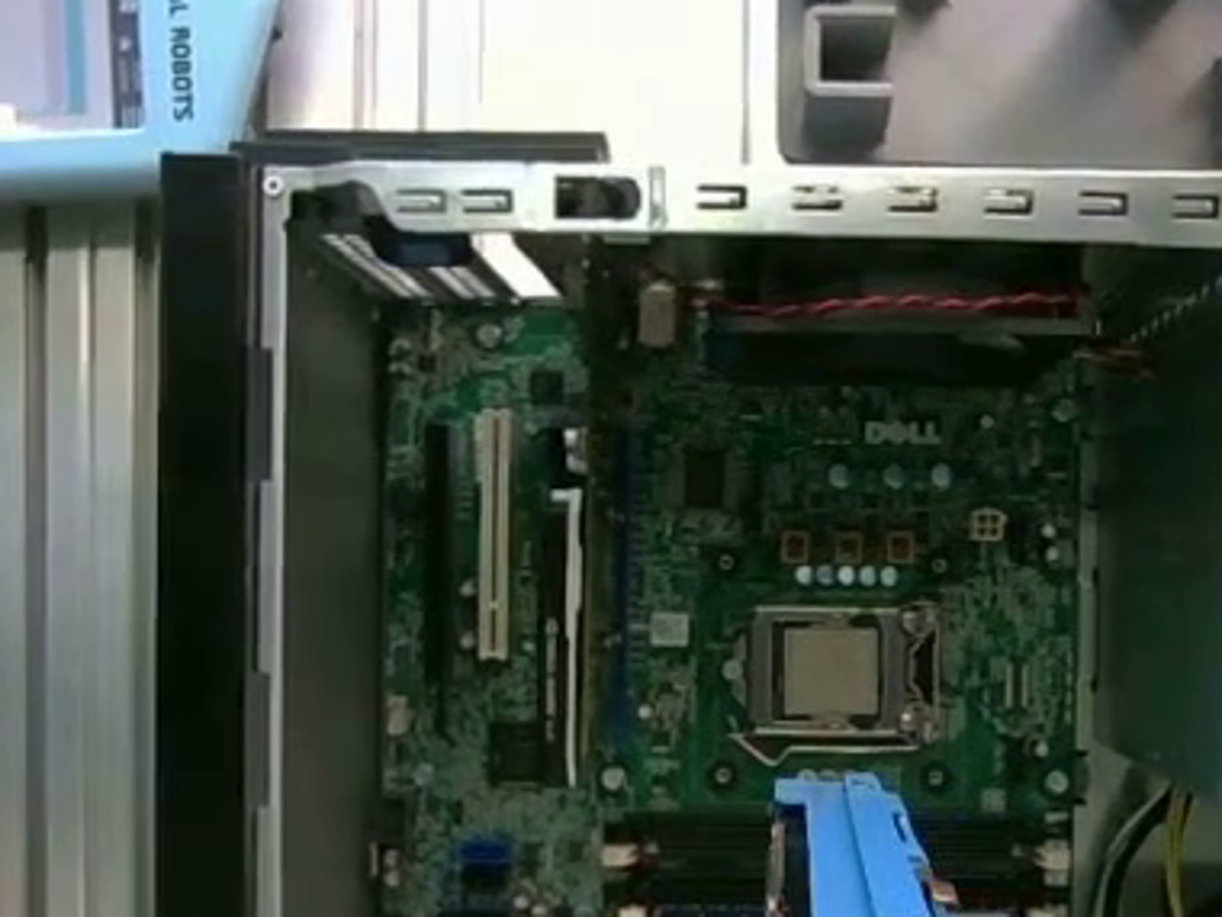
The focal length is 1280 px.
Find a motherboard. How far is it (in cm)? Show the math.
Pixel: (680, 583)
Endpoints: (387, 648), (1078, 648)
Apparent size = 1078 - 387 = 691 px
Physical size ≈ 24.3 cm
Depth = focal length · physical size / apparent size = 1280 · 24.3 / 691 = 45.0 cm
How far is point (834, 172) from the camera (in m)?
0.292
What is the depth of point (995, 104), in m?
0.457
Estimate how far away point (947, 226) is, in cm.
29.2
